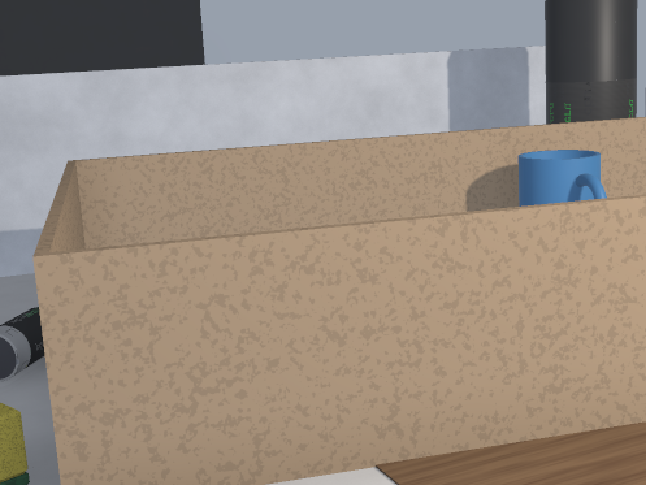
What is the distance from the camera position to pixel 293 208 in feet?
2.75

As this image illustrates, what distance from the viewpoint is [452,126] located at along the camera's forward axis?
110.9 centimetres

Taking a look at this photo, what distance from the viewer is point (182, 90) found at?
1014 millimetres

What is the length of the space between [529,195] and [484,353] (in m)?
0.36

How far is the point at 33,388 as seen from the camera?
0.61 m

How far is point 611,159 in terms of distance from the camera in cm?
89.6

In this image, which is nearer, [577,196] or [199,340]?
[199,340]

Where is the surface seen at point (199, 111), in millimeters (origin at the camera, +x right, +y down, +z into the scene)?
(-130, -139, 1022)

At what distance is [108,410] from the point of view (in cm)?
43.3

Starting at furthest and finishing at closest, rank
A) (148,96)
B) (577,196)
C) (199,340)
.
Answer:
(148,96) > (577,196) > (199,340)

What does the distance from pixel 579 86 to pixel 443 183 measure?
0.565 feet

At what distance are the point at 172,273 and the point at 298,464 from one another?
0.11 m

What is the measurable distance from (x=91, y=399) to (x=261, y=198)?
1.372ft

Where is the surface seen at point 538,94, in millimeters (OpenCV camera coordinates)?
(256, -176, 1133)

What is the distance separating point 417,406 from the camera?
1.528ft

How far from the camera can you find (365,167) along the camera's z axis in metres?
0.85

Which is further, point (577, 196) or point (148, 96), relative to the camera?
point (148, 96)
